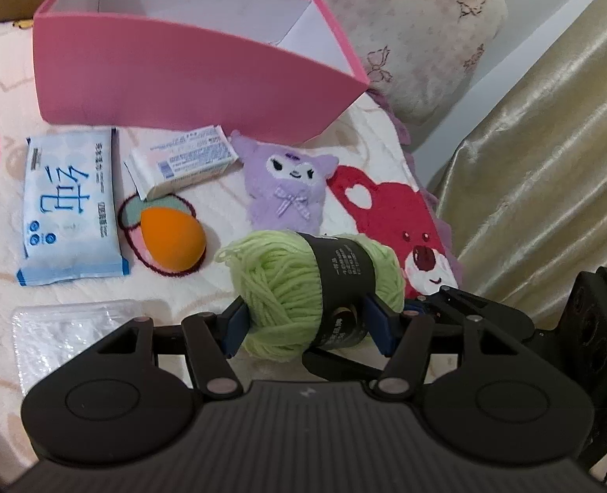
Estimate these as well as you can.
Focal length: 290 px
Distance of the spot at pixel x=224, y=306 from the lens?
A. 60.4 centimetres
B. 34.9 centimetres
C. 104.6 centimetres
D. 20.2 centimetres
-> D
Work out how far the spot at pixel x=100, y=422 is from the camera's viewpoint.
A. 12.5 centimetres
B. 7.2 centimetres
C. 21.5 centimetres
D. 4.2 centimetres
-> D
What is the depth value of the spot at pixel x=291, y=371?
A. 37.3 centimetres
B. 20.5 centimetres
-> B
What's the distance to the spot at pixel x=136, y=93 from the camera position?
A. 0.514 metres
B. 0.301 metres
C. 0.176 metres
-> C
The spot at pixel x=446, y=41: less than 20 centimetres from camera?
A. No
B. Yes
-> A
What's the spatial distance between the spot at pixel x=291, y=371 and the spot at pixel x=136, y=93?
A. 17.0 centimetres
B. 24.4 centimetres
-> B
